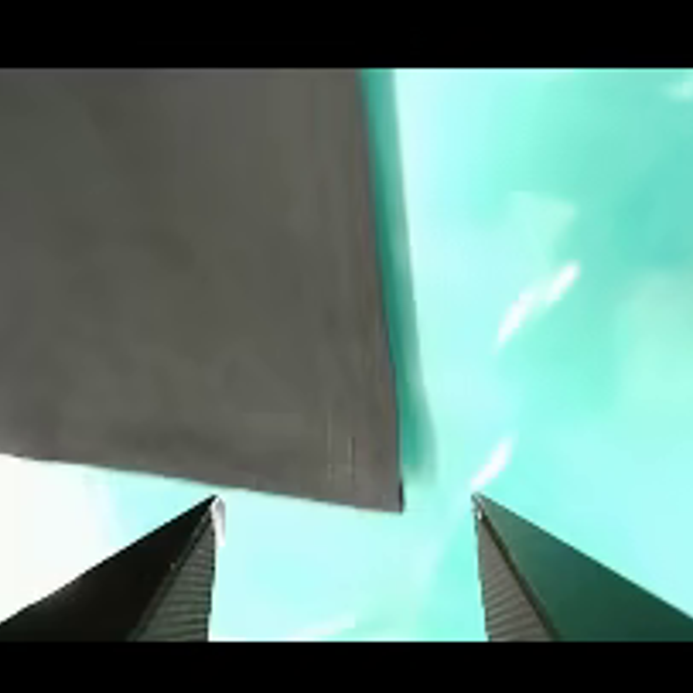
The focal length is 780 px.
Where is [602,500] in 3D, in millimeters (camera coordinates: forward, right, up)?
(228, 74, -45)

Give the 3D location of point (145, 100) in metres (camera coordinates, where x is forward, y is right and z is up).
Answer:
(0.199, -0.051, 0.062)

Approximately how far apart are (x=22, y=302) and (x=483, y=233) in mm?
142

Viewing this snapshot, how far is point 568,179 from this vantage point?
0.183m

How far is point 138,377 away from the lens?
24.6 cm

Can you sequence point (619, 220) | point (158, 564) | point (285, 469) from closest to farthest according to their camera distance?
point (158, 564) < point (619, 220) < point (285, 469)

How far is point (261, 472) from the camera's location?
0.256 metres

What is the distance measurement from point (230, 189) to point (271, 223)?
0.045ft

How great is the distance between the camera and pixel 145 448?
26.2 centimetres

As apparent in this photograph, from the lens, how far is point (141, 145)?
0.673ft

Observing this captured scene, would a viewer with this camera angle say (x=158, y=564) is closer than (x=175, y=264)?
Yes

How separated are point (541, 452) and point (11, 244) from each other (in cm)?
16.6

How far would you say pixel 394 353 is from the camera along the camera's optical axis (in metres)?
0.220

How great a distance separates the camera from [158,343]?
23.7 centimetres

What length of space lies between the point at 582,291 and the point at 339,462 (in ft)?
0.305

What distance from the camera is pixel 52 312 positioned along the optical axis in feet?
0.788

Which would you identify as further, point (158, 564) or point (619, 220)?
point (619, 220)

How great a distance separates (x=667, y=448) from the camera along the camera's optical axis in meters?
0.213

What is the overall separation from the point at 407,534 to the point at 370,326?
0.080 m

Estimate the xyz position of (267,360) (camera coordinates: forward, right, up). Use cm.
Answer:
(23.2, -2.3, -0.4)

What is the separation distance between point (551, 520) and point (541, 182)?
10.6 centimetres

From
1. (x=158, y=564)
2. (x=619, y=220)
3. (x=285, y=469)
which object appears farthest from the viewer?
(x=285, y=469)
